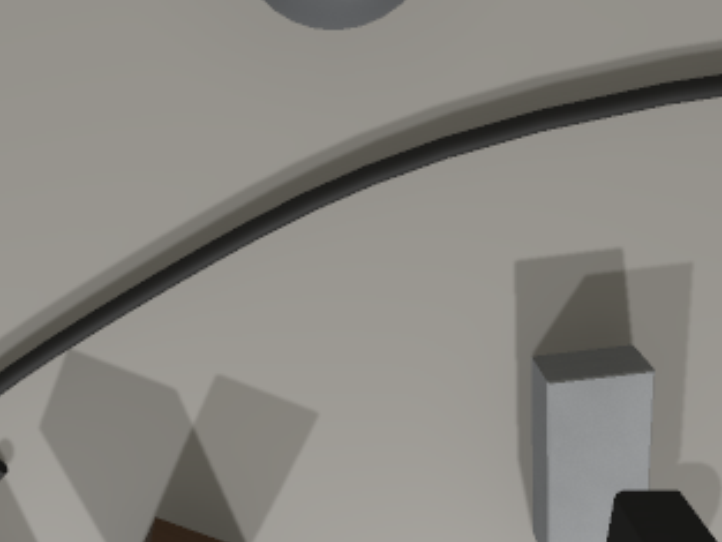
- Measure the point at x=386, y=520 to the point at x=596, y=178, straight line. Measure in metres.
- roughly 0.145m
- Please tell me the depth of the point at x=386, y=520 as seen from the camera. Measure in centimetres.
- roughly 36.4cm
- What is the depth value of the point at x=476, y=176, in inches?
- roughly 12.7in
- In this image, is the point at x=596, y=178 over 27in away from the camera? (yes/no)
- no
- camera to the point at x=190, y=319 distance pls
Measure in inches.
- roughly 13.0in
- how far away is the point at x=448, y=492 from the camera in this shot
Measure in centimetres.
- roughly 36.2cm
